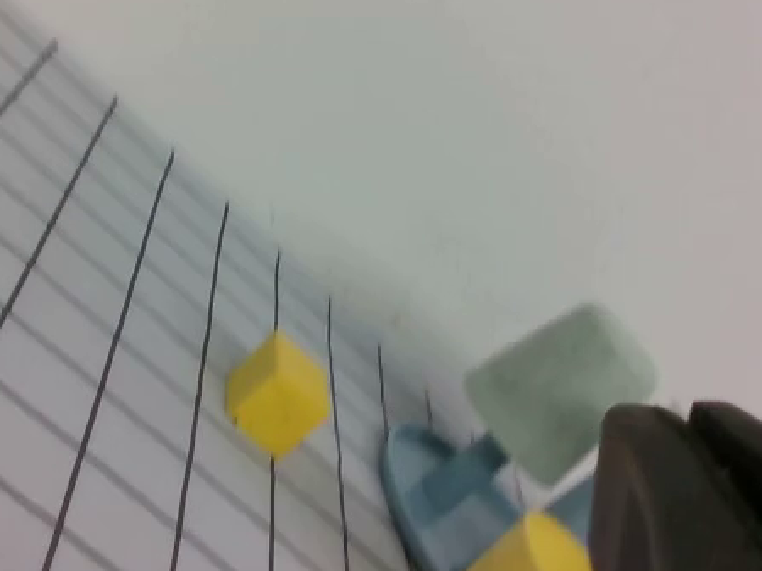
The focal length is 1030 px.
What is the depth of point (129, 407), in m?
0.414
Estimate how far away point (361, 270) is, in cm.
69.9
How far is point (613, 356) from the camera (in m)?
0.543
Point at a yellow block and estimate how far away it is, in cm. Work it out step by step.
Location: (276, 392)
Edge pixels: (240, 430), (315, 361)
Apparent size = sqrt((315 - 240)^2 + (430 - 361)^2) = 102 px
True size: about 4.8 cm
Depth = focal length * true size / apparent size = 1030 * 4.8 / 102 = 48.5 cm
